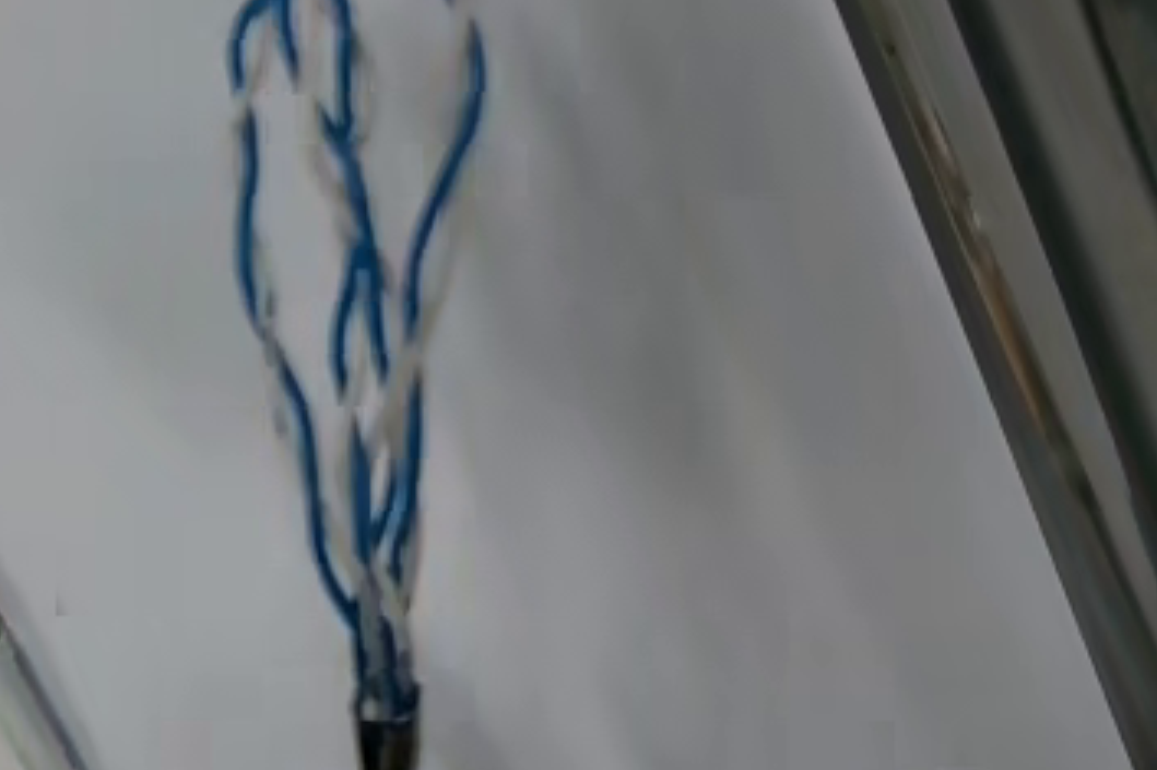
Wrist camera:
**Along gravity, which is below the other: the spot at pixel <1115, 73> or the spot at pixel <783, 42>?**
The spot at pixel <783, 42> is lower.

